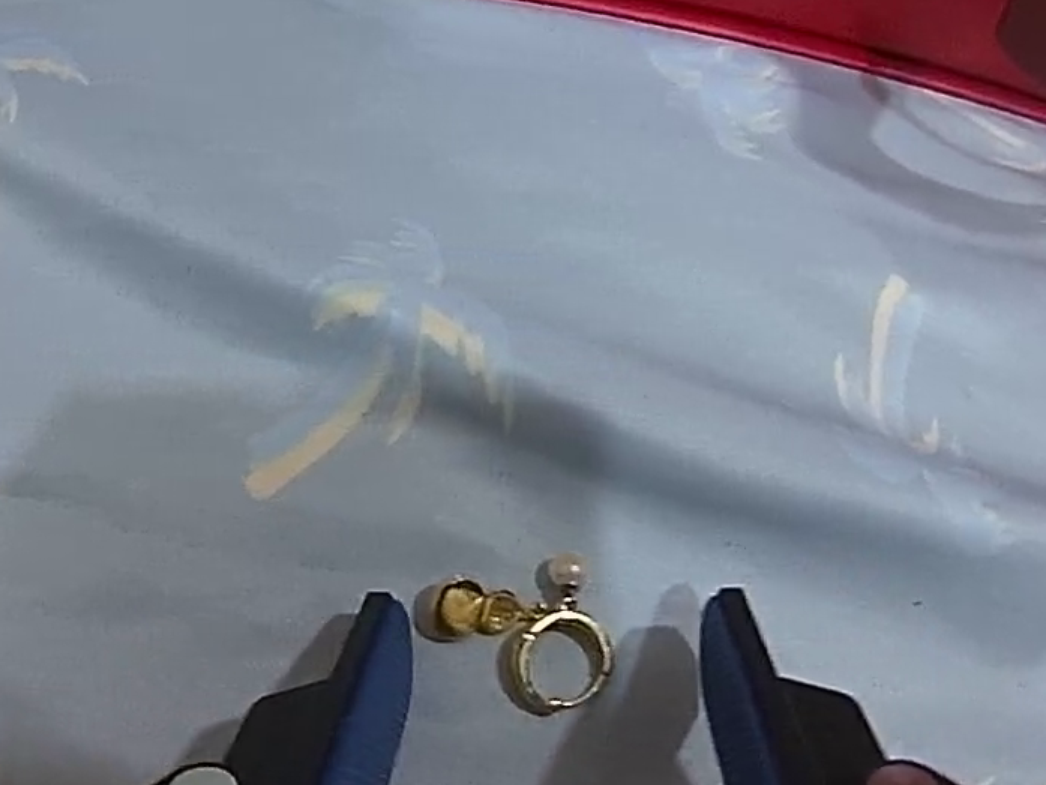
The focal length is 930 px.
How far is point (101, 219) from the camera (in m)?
0.15
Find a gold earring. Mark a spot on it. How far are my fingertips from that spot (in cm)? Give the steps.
Where the fingertips would meet: pixel (551, 612), depth: about 13.1 cm
Gold earring: pixel (458, 607), depth: about 12.8 cm
Forward = object depth - fingertip depth = 12.8 - 13.1 = -0.3 cm
Right of the fingertips: about -1.3 cm
Down from the fingertips: about -0.1 cm
Distance = sqrt(forward^2 + right^2 + down^2) = sqrt((-0.3)^2 + (-1.3)^2 + (-0.1)^2) = 1.3 cm
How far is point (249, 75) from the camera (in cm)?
16.8
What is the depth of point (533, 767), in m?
0.12
